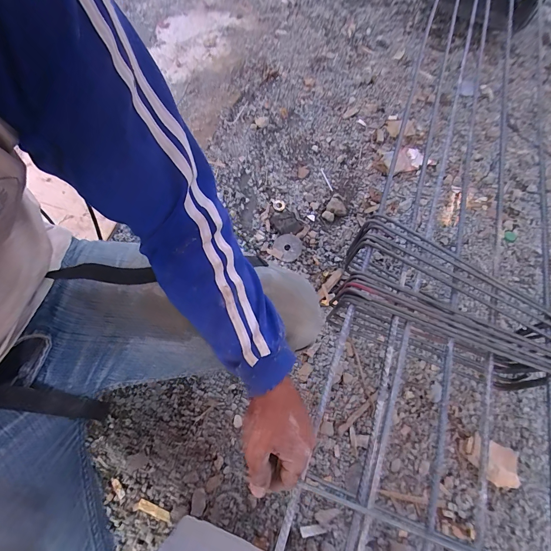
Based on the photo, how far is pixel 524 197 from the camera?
0.926m

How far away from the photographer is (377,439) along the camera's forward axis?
60.9cm

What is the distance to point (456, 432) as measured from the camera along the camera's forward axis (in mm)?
616

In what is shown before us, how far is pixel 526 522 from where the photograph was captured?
1.860ft

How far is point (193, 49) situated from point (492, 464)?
1.319 metres

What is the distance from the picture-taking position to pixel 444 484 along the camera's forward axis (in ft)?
1.923

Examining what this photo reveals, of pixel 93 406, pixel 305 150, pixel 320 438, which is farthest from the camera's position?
pixel 305 150

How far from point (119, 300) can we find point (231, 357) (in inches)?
6.10

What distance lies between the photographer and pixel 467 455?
1.967 ft

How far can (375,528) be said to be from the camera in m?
0.557

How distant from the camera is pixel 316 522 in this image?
0.547 m

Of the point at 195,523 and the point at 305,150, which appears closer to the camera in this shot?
the point at 195,523

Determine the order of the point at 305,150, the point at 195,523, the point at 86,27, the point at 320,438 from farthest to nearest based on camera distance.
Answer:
the point at 305,150, the point at 320,438, the point at 195,523, the point at 86,27

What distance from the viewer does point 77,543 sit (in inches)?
13.62

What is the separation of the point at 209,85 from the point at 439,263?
2.645ft

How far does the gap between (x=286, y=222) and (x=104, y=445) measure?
0.603m

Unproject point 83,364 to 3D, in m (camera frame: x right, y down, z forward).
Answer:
(-0.223, 0.104, 0.364)

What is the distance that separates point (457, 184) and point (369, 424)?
72.6 centimetres

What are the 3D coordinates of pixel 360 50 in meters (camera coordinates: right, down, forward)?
(0.293, -0.776, 1.080)

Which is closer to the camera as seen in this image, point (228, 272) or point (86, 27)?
point (86, 27)

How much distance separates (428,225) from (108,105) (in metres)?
0.829

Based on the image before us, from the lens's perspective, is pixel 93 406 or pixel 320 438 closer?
pixel 93 406

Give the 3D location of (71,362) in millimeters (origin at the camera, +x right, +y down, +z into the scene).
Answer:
(-234, 100, 359)
